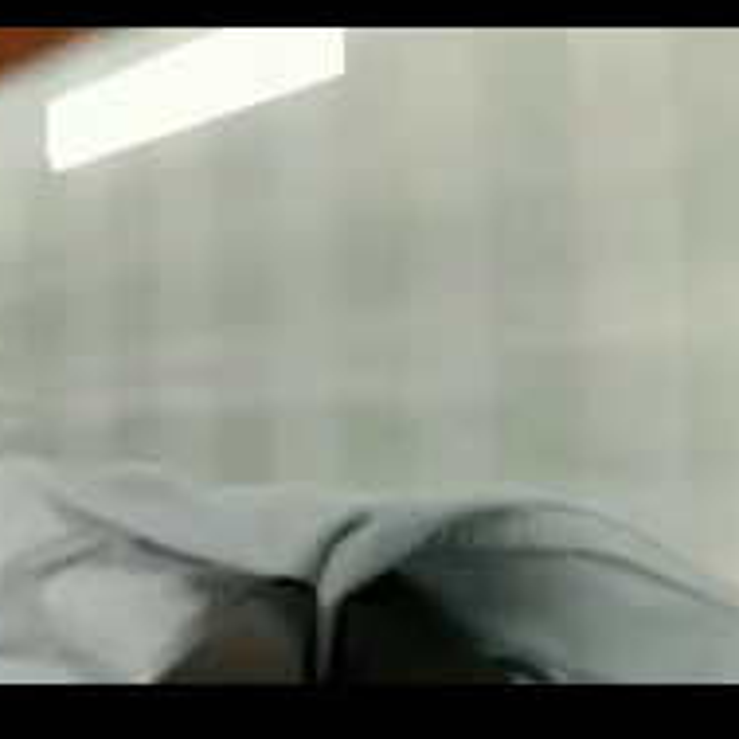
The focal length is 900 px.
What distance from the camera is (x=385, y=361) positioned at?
0.414 metres

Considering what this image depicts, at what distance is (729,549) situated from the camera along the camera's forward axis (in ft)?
1.105

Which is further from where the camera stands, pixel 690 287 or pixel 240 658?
pixel 690 287

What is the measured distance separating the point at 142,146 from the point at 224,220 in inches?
3.10

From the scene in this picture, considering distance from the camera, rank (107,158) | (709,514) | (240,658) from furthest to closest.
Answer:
(107,158) > (709,514) > (240,658)

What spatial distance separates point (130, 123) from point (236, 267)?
0.120 meters

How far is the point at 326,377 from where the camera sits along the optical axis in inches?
16.90

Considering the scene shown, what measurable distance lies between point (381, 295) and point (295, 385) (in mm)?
63

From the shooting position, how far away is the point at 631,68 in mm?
368

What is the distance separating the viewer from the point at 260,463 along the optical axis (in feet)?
1.460

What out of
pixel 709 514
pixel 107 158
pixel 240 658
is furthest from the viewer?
pixel 107 158

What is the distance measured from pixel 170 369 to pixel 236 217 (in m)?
0.089

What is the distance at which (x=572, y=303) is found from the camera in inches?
14.69

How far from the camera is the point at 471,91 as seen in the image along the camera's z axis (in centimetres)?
40.4

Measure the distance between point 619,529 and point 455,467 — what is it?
7.4 cm

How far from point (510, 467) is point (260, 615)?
0.787 ft

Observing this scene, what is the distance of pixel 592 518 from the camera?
36.1 centimetres

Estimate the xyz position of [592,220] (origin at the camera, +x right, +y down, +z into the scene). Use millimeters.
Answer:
(90, -60, 371)

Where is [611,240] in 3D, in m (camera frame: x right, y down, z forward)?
(0.097, -0.051, 0.367)

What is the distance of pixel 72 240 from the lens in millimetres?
522

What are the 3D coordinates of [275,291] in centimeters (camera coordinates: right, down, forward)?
(-4.7, -3.9, 44.7)

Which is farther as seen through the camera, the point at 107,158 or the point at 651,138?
the point at 107,158
